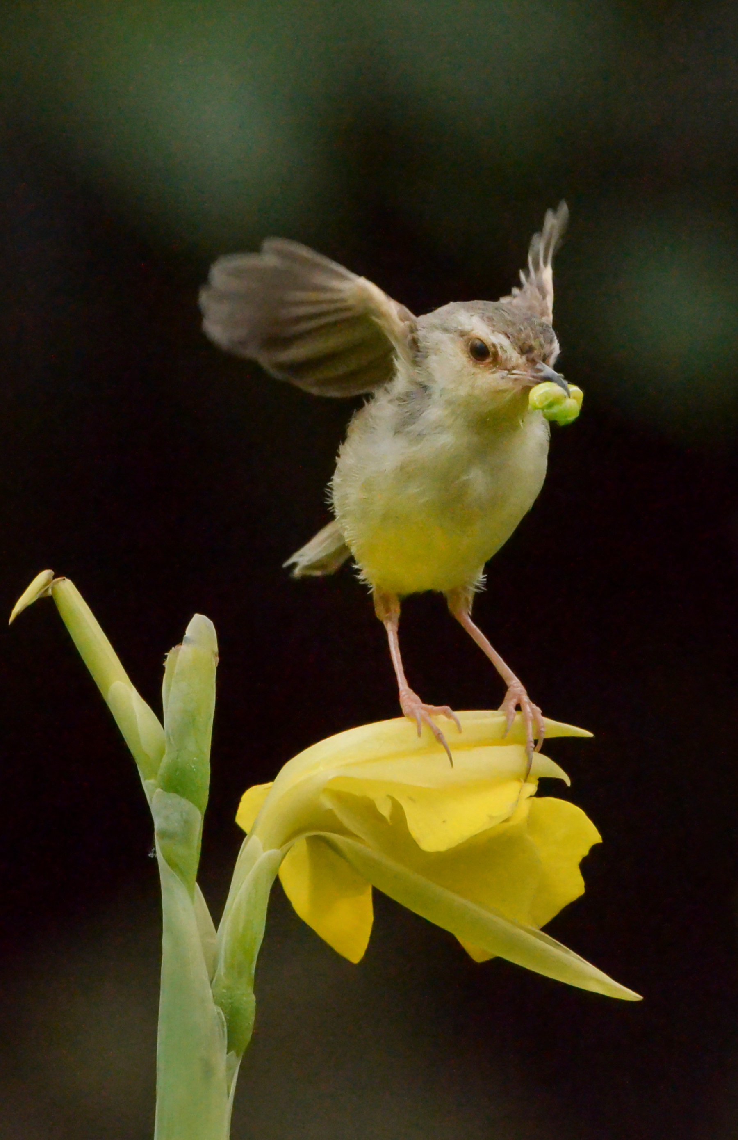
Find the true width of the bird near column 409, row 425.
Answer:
Close to 6.3 centimeters.
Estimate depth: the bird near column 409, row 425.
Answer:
I'd estimate 35.5 centimeters.
